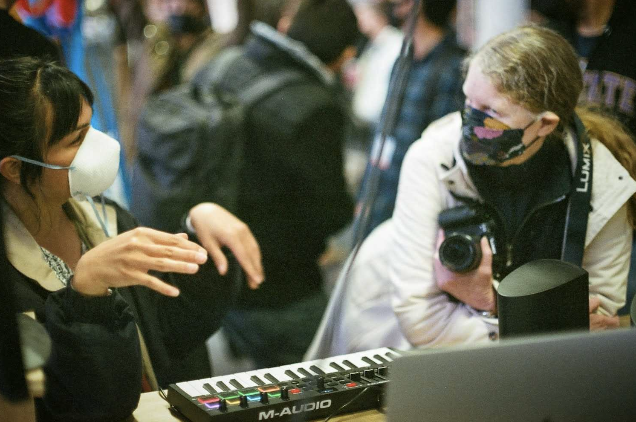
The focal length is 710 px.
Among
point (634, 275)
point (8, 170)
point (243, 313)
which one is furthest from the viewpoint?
point (634, 275)

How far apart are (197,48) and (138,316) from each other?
786 millimetres

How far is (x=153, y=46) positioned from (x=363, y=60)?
74 centimetres

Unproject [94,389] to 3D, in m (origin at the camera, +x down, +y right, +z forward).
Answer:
(0.45, -0.57, 1.79)

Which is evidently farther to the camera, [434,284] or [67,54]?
[434,284]

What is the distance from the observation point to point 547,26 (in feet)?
8.39

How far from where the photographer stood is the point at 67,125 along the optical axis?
1.73 m

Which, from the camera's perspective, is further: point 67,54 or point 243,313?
point 243,313

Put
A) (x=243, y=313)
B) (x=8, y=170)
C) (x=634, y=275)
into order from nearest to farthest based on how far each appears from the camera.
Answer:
(x=8, y=170) → (x=243, y=313) → (x=634, y=275)

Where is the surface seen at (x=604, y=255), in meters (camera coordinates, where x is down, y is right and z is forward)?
(0.15, 0.98, 2.40)

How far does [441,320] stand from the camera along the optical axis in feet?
7.78

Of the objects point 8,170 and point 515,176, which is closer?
point 8,170

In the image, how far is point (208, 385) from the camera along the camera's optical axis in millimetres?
1818

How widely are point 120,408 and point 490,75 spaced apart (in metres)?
1.48

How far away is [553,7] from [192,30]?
1.37 m

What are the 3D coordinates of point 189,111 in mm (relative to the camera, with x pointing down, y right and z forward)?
(-290, -374, 2047)

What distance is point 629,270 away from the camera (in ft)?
8.33

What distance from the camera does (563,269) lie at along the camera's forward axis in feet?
6.31

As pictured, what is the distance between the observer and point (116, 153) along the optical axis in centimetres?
185

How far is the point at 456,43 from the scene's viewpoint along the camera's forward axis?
2.62 meters

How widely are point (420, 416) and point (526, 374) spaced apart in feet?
0.75

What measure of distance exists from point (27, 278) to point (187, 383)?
48cm

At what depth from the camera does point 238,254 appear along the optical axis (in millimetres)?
2127
